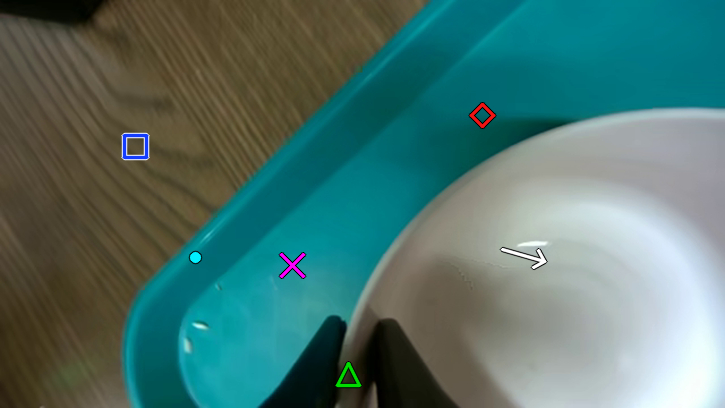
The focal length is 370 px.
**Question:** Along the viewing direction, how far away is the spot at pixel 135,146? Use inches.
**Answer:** around 6.4 in

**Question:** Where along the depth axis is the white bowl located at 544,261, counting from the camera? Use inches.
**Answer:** around 4.2 in

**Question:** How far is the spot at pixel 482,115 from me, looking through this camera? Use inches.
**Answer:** around 4.6 in

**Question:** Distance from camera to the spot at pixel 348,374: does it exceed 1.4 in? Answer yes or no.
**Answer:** yes

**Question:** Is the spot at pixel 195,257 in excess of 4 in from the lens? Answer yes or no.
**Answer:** yes

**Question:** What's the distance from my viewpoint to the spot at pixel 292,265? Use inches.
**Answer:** around 5.6 in

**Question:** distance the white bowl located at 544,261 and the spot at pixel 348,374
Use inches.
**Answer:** around 2.6 in

